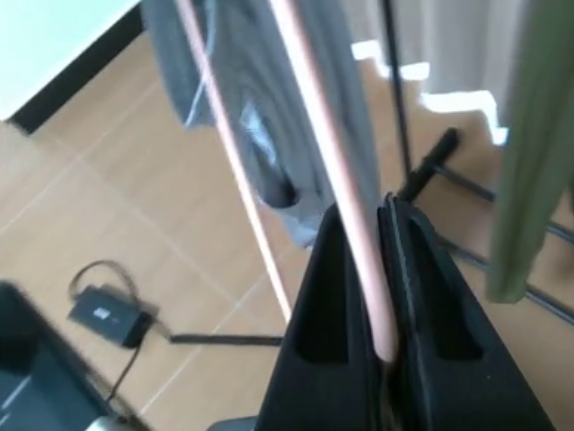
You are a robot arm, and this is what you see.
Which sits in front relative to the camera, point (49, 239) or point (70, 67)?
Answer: Point (49, 239)
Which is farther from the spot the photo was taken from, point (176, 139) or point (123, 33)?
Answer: Point (123, 33)
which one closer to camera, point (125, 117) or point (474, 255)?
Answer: Point (474, 255)
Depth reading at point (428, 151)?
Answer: ~1.15 metres
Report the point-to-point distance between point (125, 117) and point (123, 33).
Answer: ~0.40 metres
